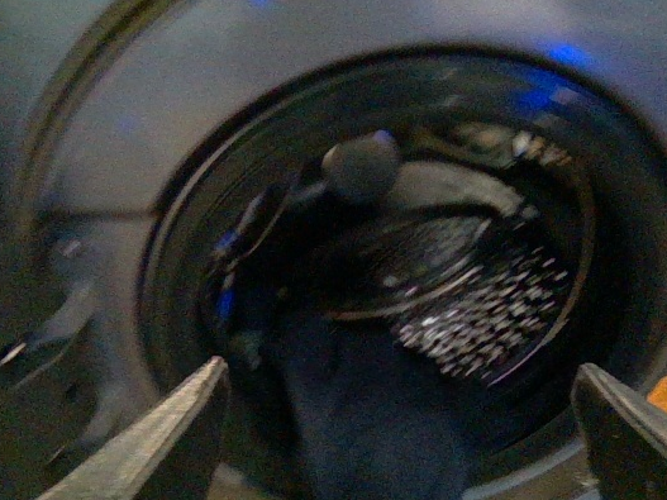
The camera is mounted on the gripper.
How far away along the pointing direction is the garment seen at 374,468 from the gripper fingertips? No need to be exact.
Answer:
0.22 metres
